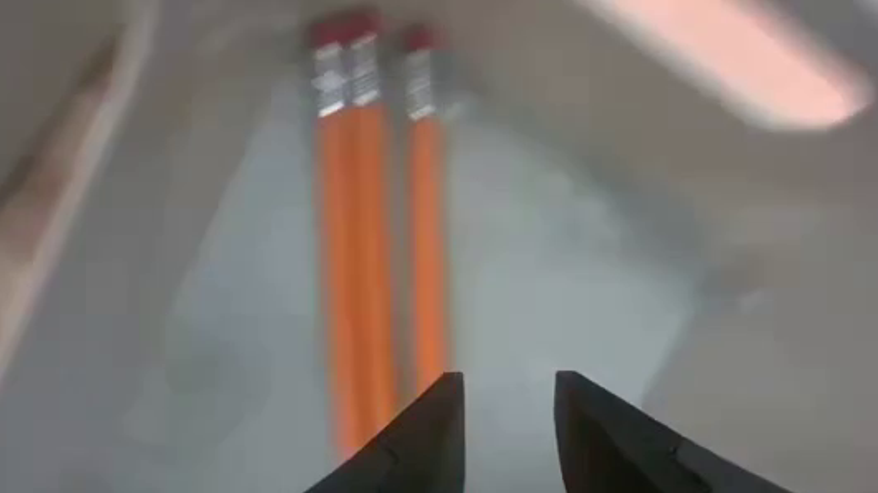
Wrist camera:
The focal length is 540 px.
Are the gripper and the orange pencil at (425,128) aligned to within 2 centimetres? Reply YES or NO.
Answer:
NO.
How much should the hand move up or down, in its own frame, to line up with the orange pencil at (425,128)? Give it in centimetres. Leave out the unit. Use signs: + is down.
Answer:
-4.8
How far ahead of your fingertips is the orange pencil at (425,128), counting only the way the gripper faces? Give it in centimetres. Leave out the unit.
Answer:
4.6
